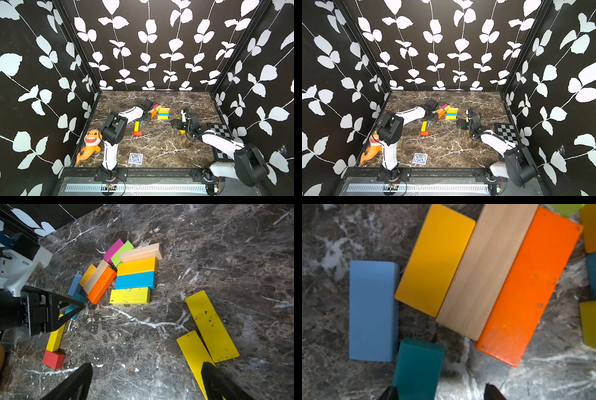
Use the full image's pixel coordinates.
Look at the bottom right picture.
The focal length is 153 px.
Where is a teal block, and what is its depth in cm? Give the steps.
Pixel: (416, 380)
Edge pixels: (392, 385), (435, 394)
Size in the image = sqrt((435 - 392)**2 + (394 - 385)**2) = 44 px
Physical size ~ 2.8 cm
Distance = focal length * physical size / size in the image = 153 * 2.8 / 44 = 9.7 cm
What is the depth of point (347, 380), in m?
0.117
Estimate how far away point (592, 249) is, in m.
0.099
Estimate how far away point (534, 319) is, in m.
0.095
